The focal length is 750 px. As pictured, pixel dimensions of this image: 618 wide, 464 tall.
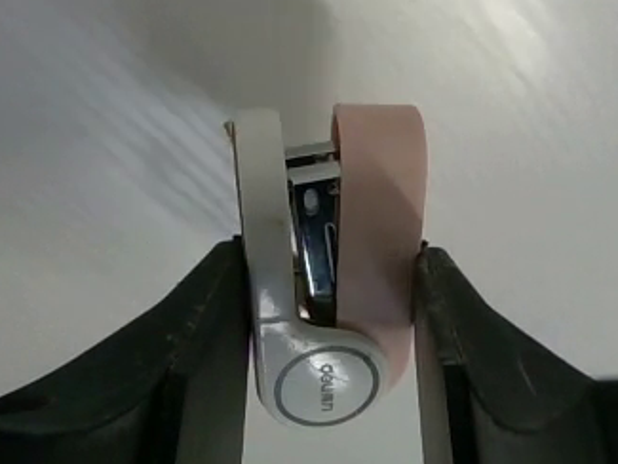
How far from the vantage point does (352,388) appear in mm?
148

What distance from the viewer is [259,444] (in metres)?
0.24

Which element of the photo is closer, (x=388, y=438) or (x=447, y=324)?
(x=447, y=324)

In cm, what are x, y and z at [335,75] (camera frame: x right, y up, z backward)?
(0.6, 3.7, -17.3)

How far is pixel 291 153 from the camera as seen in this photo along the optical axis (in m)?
0.14

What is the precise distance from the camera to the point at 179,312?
10.8cm

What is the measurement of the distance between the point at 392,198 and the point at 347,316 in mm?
25

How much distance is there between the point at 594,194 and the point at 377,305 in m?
0.10

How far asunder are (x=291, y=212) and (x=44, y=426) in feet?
0.26

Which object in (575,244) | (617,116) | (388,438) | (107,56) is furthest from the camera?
(388,438)

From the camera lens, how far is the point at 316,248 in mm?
140

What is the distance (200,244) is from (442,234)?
0.215ft

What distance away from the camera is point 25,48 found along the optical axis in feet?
0.53

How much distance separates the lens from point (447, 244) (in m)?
0.21

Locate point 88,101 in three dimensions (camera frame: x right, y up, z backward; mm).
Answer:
(-49, 29, -169)

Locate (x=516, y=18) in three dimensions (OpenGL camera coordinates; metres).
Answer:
(0.049, 0.051, -0.171)

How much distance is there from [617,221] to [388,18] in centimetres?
9.7

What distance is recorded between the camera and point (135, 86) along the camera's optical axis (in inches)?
6.63

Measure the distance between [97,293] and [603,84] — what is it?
0.14 metres

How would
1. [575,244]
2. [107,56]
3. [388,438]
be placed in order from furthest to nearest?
[388,438], [575,244], [107,56]

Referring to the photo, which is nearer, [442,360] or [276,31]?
[442,360]

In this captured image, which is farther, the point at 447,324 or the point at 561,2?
the point at 561,2

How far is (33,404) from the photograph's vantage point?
7.7 cm
